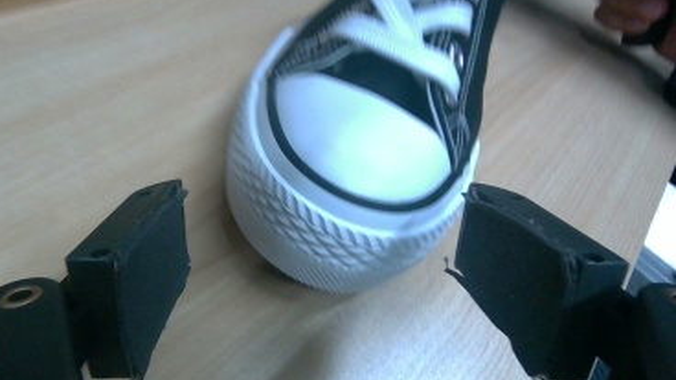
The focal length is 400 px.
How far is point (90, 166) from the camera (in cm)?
14.1
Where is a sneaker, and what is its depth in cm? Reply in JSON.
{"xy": [353, 155], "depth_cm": 11.1}
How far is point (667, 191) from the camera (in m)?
0.217
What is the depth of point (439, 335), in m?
0.136
